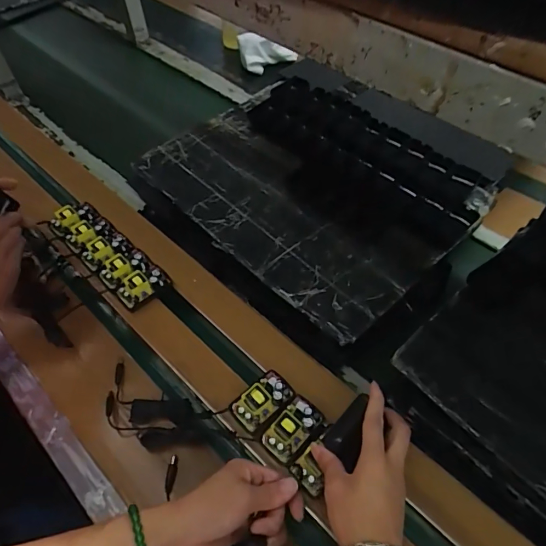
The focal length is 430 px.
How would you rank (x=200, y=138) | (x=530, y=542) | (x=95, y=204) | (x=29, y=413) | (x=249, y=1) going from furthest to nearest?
(x=200, y=138) > (x=95, y=204) > (x=29, y=413) > (x=530, y=542) > (x=249, y=1)

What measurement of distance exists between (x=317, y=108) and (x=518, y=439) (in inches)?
25.26

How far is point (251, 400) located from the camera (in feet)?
1.537

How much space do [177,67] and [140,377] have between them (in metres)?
0.792

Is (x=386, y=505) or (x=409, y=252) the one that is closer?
(x=386, y=505)

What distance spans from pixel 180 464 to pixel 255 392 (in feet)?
0.443

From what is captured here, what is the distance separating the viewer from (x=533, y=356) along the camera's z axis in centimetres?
45.2

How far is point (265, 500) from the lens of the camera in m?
0.401

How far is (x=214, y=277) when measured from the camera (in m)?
0.595

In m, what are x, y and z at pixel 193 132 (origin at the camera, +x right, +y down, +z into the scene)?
(-0.147, -0.260, 0.786)

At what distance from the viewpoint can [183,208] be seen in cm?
65.7

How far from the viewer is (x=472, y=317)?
1.569 ft

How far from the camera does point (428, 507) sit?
16.55 inches

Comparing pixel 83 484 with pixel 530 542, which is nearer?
pixel 530 542

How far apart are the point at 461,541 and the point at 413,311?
10.67 inches

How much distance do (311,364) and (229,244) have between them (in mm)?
205

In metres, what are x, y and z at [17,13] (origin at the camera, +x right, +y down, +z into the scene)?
(-0.705, -0.716, 1.175)

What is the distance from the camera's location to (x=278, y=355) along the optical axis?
0.525 metres

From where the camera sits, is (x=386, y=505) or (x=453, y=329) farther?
(x=453, y=329)

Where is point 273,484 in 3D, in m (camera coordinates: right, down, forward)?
(0.001, 0.205, 0.412)

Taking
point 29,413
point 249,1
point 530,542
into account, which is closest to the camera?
point 249,1

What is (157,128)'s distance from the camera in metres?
0.950

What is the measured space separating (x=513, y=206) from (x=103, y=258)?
70.2cm
